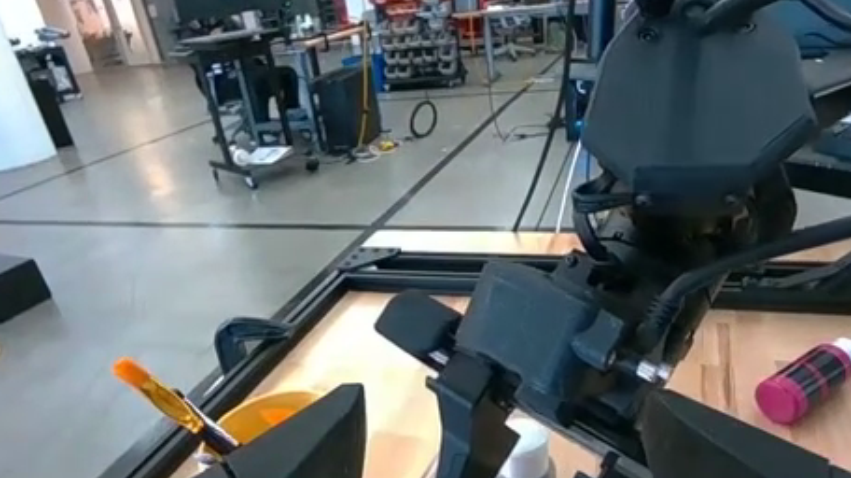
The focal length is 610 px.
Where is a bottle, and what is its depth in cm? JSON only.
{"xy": [816, 374], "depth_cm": 43.9}
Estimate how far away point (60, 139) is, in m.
5.635
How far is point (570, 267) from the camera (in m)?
0.249
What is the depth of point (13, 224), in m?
3.983
